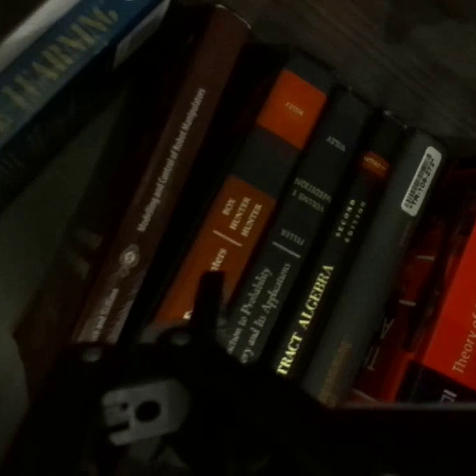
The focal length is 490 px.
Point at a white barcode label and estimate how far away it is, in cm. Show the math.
Pixel: (416, 194)
Opposite edges: (407, 213), (436, 149)
Span in the image = sqrt((436 - 407)^2 + (213 - 149)^2) = 70 px
True span: about 4.5 cm
Depth = focal length * true span / span in the image = 490 * 4.5 / 70 = 31.5 cm
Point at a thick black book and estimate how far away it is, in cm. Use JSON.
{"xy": [357, 311], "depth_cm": 27.9}
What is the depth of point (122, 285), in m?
0.244
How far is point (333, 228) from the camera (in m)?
0.276
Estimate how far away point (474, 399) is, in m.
0.278
